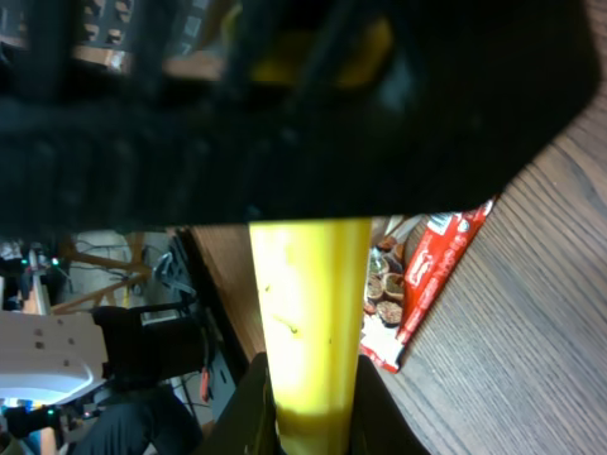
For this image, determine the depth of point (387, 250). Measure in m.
It's about 0.285 meters away.
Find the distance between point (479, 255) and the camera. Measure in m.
It's roughly 0.252 meters from the lens.
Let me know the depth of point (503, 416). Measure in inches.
It's about 9.5 inches away.
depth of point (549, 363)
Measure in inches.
8.7 inches or so.
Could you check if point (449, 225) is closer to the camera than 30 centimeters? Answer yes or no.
Yes
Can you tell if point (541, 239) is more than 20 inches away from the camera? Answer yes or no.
No
